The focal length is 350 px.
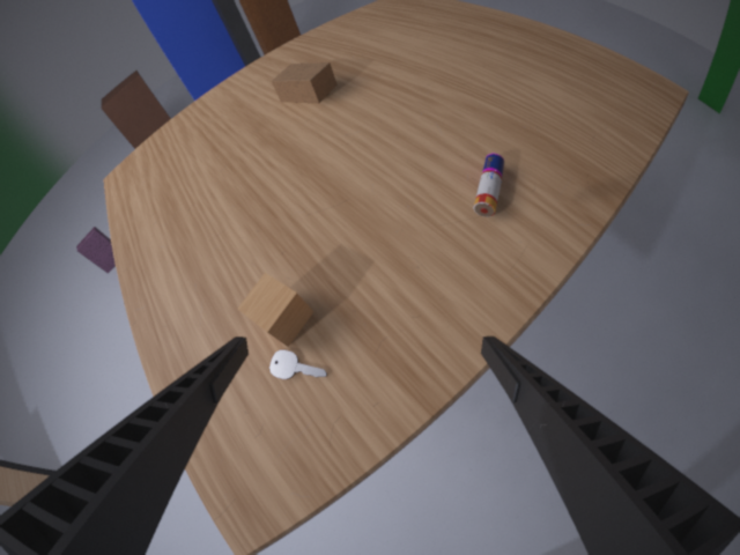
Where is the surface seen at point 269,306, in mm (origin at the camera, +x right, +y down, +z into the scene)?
(-81, 24, 273)

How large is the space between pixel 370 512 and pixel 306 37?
1.345 meters

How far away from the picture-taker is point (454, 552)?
82.8 cm

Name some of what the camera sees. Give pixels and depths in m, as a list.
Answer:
- key [291,367]: 0.283 m
- battery [489,185]: 0.306 m
- box [304,82]: 0.442 m

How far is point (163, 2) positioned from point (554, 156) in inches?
67.80

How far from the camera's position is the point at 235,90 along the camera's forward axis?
1.889ft

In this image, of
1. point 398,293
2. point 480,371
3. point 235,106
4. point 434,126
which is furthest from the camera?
point 235,106

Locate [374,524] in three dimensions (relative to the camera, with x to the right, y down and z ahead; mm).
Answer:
(13, 800, 926)

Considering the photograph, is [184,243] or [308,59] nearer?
[184,243]

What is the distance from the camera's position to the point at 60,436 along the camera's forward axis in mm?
1308

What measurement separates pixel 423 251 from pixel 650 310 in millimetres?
1261

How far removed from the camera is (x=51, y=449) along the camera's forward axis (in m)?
1.279

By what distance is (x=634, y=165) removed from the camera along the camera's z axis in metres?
0.306

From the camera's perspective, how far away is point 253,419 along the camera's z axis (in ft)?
0.888

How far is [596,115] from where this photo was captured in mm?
354

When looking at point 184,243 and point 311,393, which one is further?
point 184,243

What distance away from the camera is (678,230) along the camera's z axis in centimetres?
112.8

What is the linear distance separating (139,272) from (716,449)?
1.740 meters
